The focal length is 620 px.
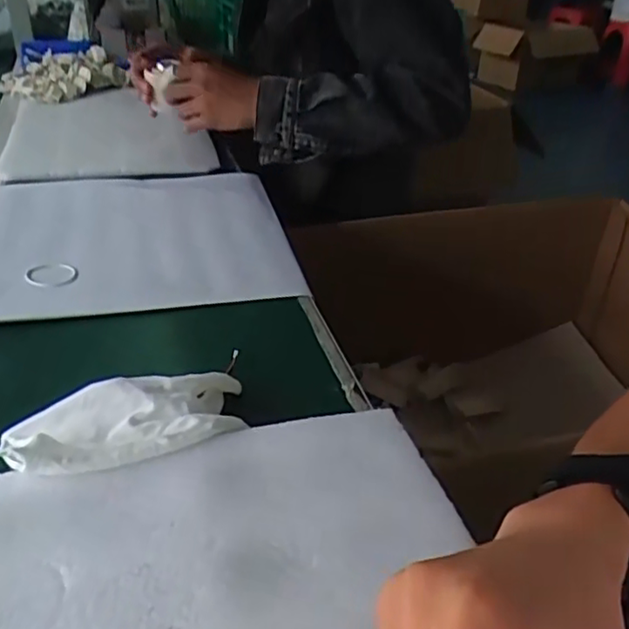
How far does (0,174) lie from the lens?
80.8 cm

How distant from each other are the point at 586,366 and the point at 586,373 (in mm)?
14

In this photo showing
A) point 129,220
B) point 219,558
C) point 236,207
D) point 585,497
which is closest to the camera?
point 585,497

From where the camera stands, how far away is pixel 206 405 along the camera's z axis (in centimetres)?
42.4

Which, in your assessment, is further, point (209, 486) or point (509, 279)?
point (509, 279)

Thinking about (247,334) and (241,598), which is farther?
(247,334)

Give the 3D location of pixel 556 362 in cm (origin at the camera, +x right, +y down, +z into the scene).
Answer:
(42.9, 8.6, 110.3)

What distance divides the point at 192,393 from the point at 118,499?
3.57 inches

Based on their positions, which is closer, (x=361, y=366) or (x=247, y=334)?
(x=247, y=334)

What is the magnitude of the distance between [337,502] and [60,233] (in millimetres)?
433

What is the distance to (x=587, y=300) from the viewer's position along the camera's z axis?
1.109 metres

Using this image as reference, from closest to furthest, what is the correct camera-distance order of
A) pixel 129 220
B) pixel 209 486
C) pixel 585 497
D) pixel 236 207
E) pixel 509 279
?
1. pixel 585 497
2. pixel 209 486
3. pixel 129 220
4. pixel 236 207
5. pixel 509 279

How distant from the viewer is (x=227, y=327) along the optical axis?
1.812 feet

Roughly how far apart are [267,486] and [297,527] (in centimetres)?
3.4

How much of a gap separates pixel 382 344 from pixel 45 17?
3.708ft

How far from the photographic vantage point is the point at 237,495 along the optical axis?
35.6 centimetres

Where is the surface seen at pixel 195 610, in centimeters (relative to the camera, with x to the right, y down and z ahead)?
(-5.7, 14.1, 29.6)

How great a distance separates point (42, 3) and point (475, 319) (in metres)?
1.297

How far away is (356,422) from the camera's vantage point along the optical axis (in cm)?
41.3

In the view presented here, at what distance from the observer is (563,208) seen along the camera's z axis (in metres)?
0.978

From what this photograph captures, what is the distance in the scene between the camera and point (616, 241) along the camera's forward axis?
1031 mm

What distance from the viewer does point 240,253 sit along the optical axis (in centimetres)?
65.7

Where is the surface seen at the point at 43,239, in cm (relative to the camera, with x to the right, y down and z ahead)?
(-27.8, -7.7, 63.7)
